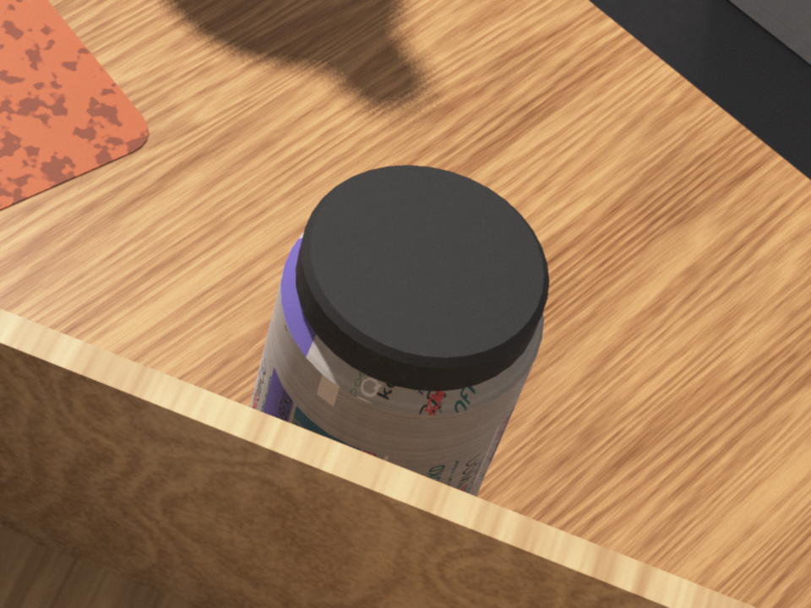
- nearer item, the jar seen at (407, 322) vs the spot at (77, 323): The jar seen at (407, 322)
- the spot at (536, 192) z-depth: 30.7 inches
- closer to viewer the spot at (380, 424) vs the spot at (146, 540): The spot at (146, 540)
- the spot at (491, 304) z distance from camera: 22.2 inches
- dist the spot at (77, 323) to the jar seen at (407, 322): 7.4 inches
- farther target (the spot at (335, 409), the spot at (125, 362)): The spot at (335, 409)
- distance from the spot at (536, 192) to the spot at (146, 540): 12.7 inches
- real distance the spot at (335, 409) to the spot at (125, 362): 5.0 inches
